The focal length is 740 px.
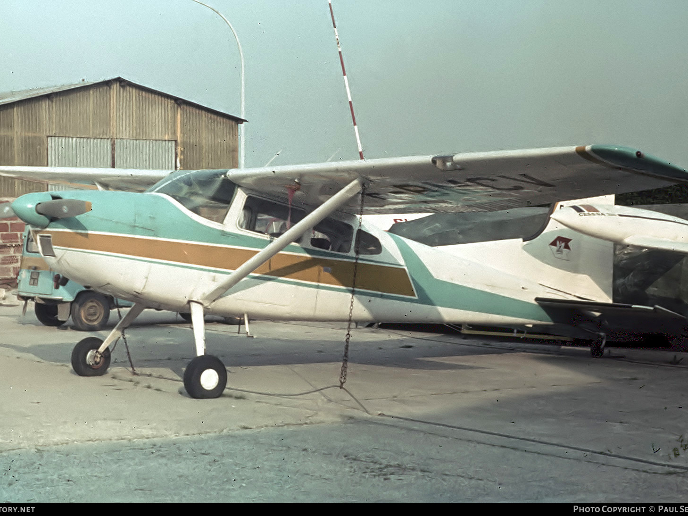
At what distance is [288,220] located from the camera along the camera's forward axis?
767 cm

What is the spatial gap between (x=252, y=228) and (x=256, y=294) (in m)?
0.66

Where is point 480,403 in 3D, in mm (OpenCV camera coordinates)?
(1265, 1346, 6844)

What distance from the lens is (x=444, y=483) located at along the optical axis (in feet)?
13.7

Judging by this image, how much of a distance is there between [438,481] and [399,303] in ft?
14.2

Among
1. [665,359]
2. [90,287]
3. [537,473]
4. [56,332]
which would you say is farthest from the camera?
[56,332]

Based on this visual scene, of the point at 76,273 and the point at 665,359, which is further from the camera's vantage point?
the point at 665,359

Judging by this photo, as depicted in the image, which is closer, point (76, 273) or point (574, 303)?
point (76, 273)

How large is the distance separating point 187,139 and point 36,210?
19.5 m

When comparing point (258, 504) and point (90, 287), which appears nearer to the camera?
point (258, 504)

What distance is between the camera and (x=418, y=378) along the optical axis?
8289 millimetres

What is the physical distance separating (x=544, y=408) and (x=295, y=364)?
11.7ft

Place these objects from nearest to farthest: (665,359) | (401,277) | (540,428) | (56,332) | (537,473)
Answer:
(537,473) < (540,428) < (401,277) < (665,359) < (56,332)

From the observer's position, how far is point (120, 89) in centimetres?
2425

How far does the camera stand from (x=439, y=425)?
583 cm

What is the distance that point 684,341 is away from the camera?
10.6 metres

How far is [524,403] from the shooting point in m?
6.84

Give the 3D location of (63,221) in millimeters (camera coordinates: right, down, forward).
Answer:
(-2465, -317, 6511)

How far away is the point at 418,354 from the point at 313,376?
265cm

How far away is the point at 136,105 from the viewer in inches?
966

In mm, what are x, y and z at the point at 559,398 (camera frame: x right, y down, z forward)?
(2088, 1356, 7153)

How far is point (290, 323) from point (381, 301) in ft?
21.7

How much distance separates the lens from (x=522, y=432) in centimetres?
564
